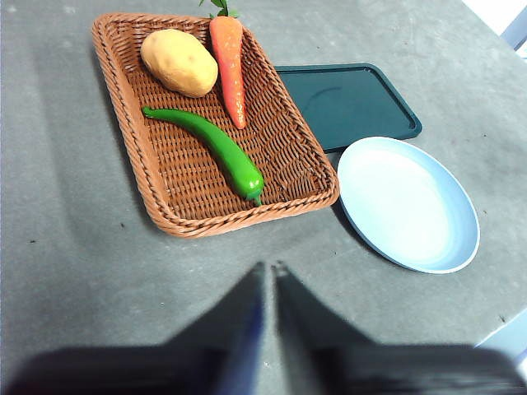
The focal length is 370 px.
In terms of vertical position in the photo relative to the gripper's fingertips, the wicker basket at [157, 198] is further up.
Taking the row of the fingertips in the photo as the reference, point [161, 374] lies below it.
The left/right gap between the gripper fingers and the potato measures 0.100 m left.
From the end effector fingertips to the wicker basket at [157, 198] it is 0.203 m.
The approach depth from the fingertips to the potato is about 0.324 m.
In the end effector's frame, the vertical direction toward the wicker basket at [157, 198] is down.
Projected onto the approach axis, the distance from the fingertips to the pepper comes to 0.279 m.
